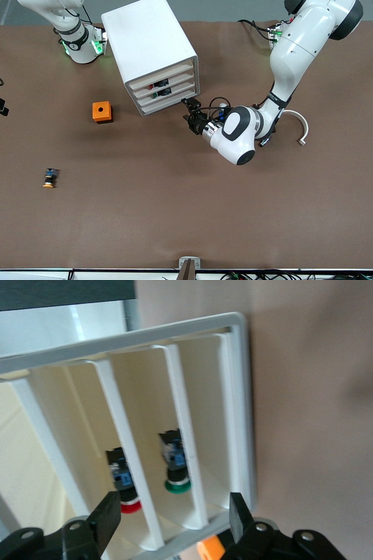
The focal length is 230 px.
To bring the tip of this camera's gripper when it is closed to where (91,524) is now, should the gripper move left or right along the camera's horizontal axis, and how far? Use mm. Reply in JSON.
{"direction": "left", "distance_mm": 41}

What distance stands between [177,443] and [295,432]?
0.422ft

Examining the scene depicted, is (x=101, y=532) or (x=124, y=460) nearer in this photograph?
(x=101, y=532)

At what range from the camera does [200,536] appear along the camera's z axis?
0.314 metres

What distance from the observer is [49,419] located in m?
0.208

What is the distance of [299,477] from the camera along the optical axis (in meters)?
0.242

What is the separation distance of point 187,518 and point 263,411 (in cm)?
18.5

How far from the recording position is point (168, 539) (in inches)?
11.99

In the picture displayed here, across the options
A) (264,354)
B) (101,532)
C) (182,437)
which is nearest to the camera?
(101,532)

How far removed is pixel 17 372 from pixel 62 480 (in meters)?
0.103

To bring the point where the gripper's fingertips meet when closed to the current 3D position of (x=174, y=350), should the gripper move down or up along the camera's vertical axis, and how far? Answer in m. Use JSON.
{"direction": "up", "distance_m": 0.134}

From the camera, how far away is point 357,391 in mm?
164

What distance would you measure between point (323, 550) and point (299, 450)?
5.99 inches

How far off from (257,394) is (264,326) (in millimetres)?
76

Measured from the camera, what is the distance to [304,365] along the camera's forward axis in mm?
198

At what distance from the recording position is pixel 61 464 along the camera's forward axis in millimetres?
213

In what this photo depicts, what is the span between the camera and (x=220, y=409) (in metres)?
0.300

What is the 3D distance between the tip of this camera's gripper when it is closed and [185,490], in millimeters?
132

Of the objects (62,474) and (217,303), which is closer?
(62,474)

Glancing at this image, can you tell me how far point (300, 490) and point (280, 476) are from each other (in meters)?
0.029

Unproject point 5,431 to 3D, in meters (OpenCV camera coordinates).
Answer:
(-0.221, 0.011, 0.271)

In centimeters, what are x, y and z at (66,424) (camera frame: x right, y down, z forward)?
(-14.4, 0.2, 26.5)

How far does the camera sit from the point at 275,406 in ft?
0.802

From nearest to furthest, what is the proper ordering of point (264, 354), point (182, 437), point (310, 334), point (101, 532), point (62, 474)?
point (101, 532) < point (310, 334) < point (62, 474) < point (264, 354) < point (182, 437)

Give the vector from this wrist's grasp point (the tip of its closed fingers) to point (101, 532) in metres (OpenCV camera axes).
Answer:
(-0.038, -0.001, -0.039)

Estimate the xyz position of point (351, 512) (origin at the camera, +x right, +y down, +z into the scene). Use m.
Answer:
(0.143, 0.079, 0.196)
